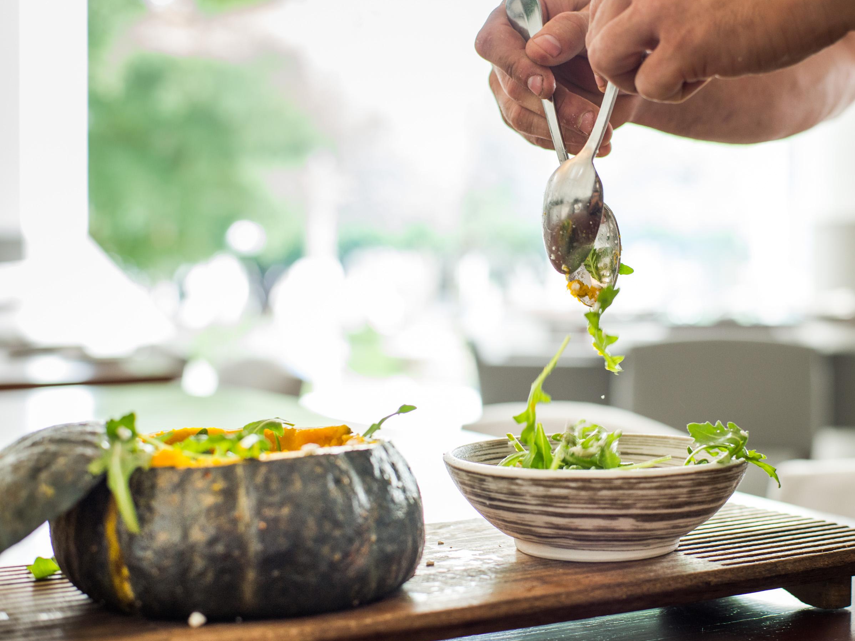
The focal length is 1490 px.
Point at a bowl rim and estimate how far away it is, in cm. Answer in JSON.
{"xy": [577, 473], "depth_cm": 75.5}
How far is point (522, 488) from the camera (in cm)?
76.7
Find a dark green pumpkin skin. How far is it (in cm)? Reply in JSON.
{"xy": [254, 538], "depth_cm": 68.2}
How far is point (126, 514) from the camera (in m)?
0.673
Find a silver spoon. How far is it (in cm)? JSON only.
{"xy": [606, 227], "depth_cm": 88.8}
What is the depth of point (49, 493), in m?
0.680
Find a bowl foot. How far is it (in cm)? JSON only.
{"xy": [592, 553], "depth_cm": 77.8}
